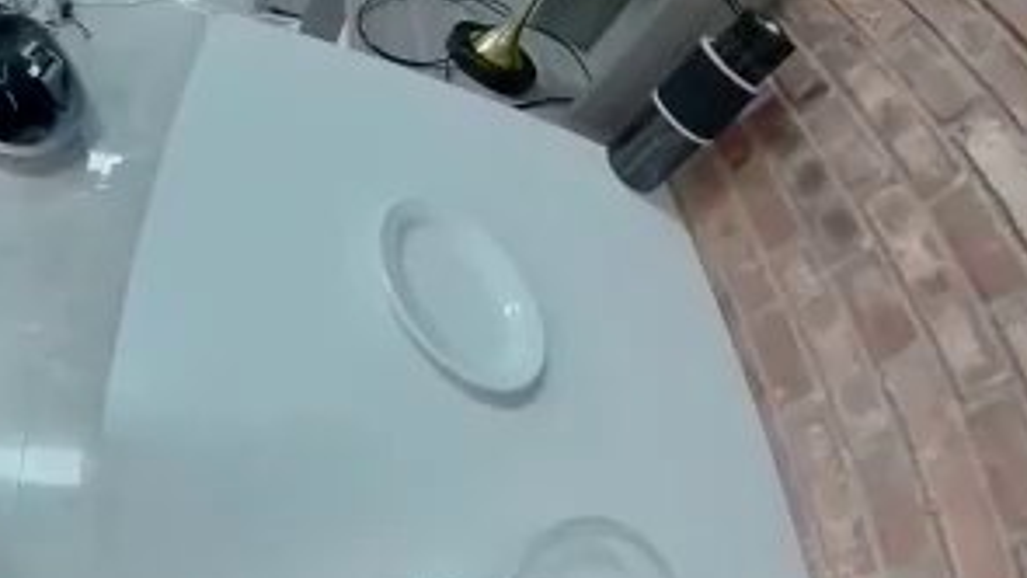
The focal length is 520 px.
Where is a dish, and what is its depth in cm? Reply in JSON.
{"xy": [468, 301], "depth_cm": 40.2}
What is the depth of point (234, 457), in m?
0.263
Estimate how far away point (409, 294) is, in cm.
37.4
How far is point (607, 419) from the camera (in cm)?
41.5
